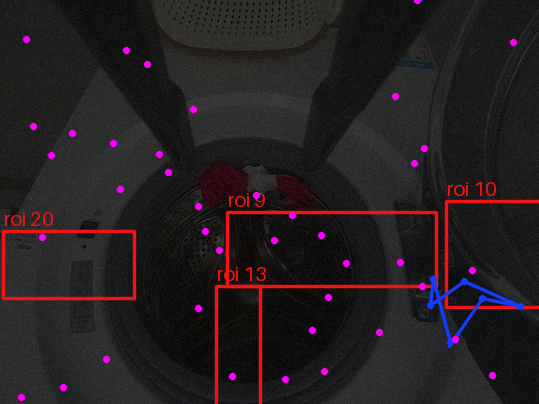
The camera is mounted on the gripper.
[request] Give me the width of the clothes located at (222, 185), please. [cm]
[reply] 7.7 cm.
